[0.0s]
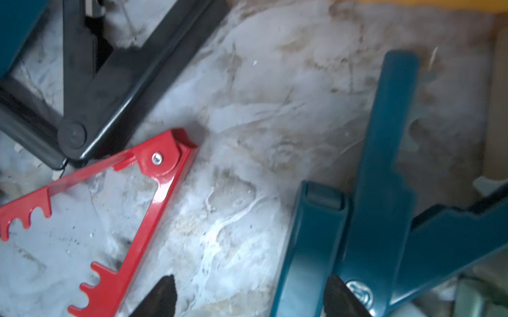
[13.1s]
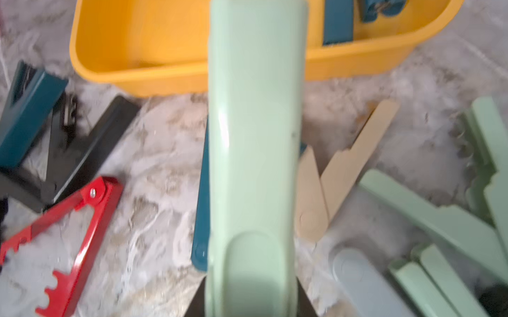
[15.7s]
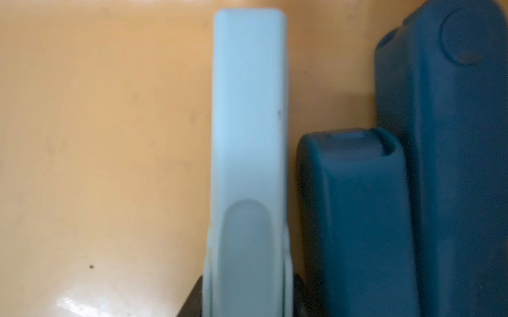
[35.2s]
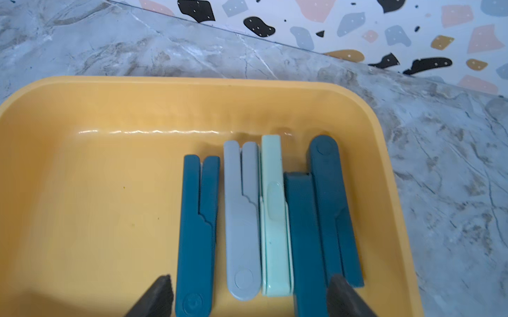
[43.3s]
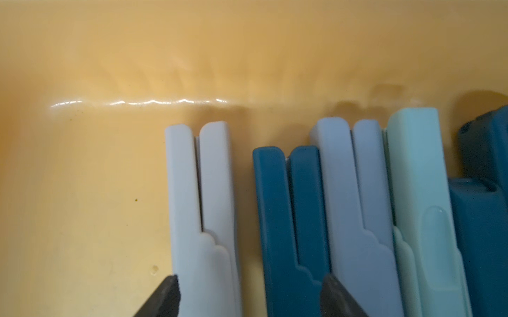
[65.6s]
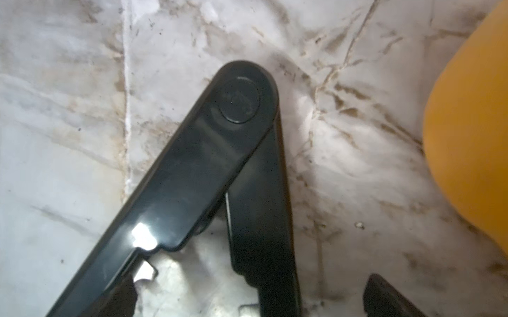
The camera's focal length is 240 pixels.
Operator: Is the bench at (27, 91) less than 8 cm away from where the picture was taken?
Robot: No
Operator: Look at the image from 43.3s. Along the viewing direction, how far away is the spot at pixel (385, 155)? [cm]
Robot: About 12.9 cm.
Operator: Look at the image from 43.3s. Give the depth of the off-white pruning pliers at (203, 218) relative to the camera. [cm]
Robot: That's 12.4 cm.
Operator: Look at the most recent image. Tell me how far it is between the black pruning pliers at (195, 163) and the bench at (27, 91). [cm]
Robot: Looks like 12.3 cm.
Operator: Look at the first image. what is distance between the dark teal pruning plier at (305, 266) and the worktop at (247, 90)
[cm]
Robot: It comes to 10.9 cm.
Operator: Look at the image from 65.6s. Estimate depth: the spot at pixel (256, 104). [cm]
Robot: Looks like 9.1 cm.
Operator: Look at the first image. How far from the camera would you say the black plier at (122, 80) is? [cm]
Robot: Close to 14.9 cm.
